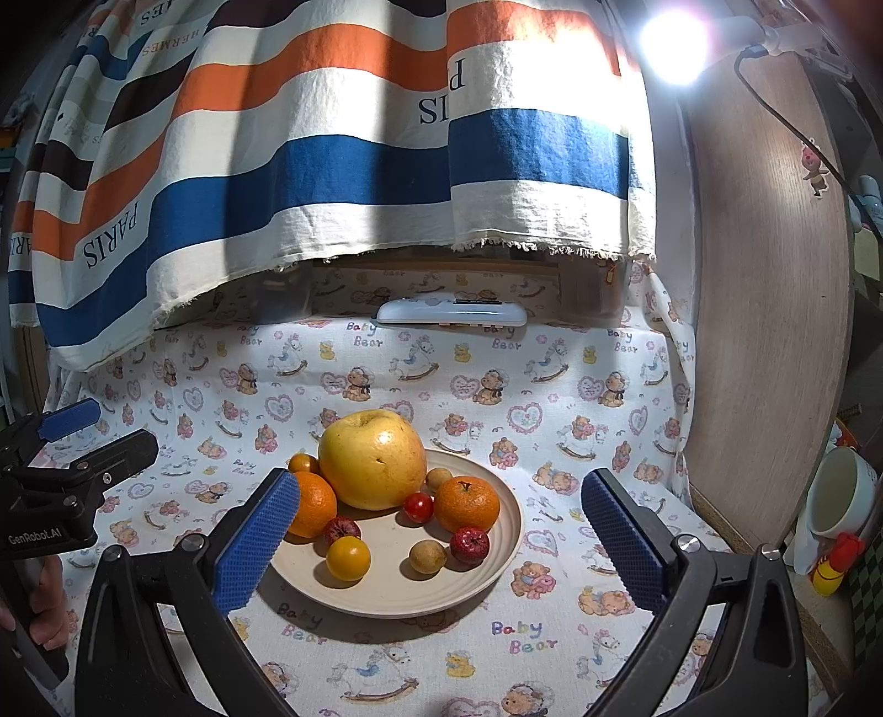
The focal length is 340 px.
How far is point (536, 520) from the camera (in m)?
0.255
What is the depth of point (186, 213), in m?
0.208
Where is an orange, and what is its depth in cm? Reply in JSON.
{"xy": [467, 501], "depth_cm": 22.8}
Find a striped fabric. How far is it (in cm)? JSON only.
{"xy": [213, 143], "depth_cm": 21.0}
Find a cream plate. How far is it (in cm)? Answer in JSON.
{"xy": [391, 591], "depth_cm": 18.1}
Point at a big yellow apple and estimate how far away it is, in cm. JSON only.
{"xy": [372, 456], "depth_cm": 23.6}
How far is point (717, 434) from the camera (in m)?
0.256
